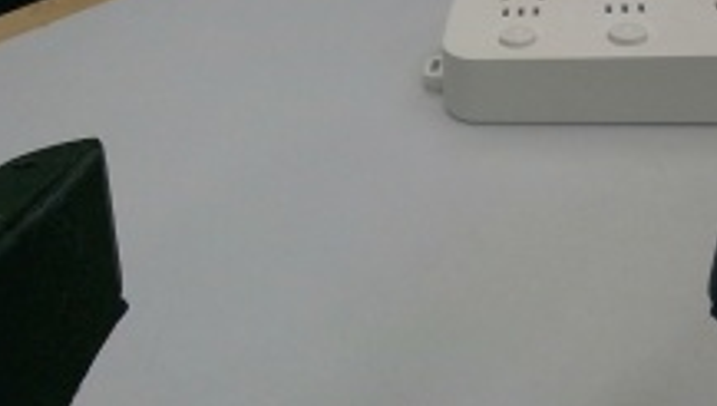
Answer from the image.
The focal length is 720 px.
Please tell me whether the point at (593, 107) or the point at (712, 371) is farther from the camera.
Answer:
the point at (593, 107)
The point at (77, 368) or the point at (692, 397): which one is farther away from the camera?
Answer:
the point at (692, 397)
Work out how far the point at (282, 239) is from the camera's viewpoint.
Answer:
27 cm
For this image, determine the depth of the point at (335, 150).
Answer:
31 cm
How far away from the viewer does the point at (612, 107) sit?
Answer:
29 cm
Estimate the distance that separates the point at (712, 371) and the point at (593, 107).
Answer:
12 cm
